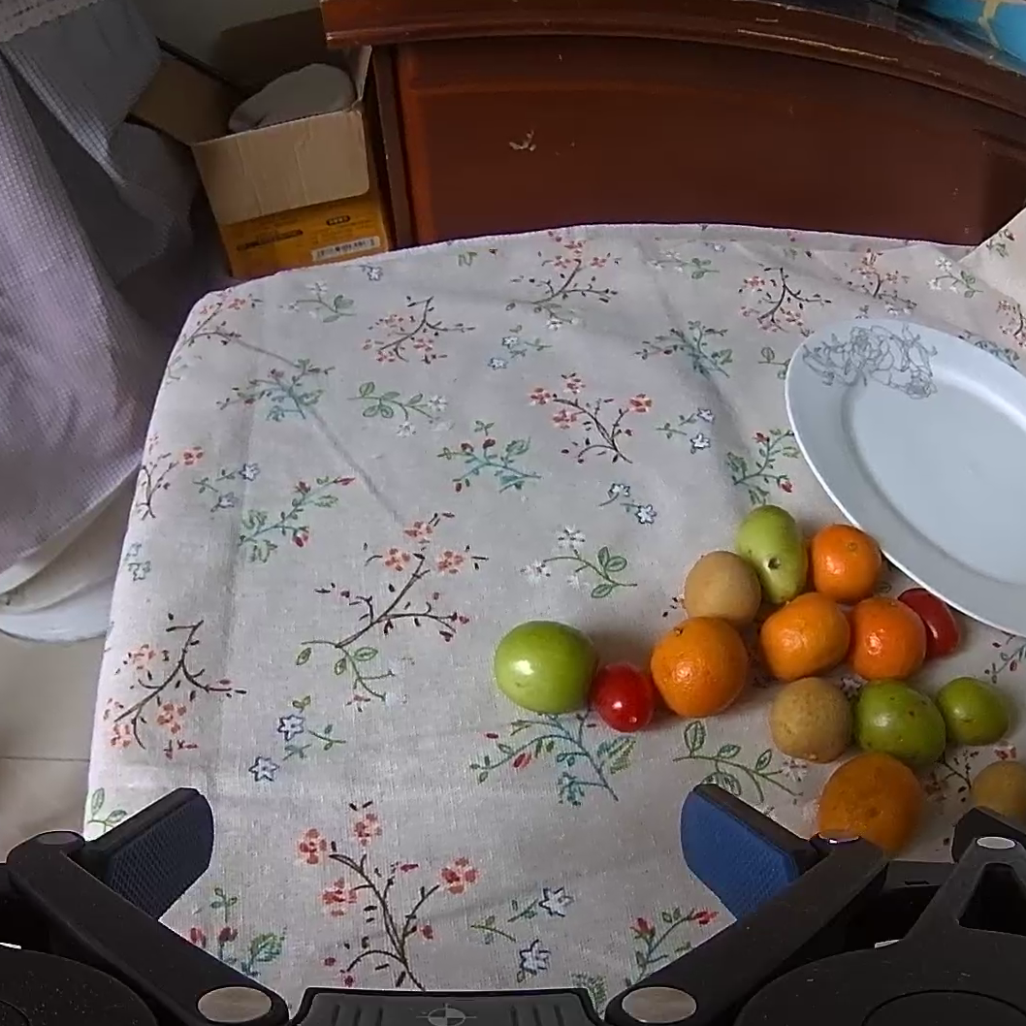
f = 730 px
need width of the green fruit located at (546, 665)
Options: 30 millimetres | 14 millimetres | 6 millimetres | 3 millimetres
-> 30 millimetres
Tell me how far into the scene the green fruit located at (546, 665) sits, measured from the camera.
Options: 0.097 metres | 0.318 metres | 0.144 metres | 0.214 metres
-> 0.214 metres
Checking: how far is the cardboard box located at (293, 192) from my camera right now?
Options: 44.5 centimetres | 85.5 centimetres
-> 44.5 centimetres
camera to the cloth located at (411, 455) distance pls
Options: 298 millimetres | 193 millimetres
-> 298 millimetres
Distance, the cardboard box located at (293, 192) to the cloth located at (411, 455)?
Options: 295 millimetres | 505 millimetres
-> 295 millimetres
